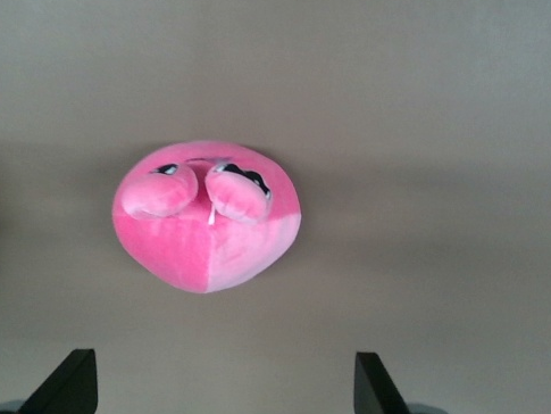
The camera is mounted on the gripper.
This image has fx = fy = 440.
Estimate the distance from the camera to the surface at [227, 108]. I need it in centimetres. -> ~47.9 cm
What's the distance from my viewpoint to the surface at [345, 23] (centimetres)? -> ~45.8 cm
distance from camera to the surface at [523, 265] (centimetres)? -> ~55.5 cm
